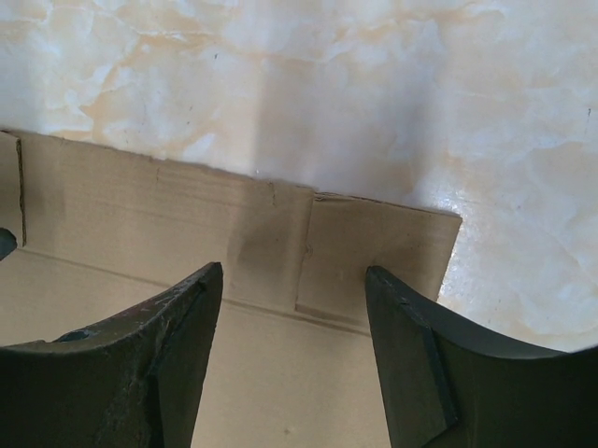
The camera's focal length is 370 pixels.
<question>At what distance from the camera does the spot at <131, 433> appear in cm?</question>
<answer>7.0 cm</answer>
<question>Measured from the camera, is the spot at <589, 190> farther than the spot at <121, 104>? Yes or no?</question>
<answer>no</answer>
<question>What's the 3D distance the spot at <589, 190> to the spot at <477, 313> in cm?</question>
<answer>6.2 cm</answer>
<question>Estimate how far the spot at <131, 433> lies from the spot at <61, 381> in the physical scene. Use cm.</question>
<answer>3.0 cm</answer>
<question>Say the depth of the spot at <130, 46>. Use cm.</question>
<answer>14.6 cm</answer>
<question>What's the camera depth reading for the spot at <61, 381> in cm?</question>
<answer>4.8 cm</answer>
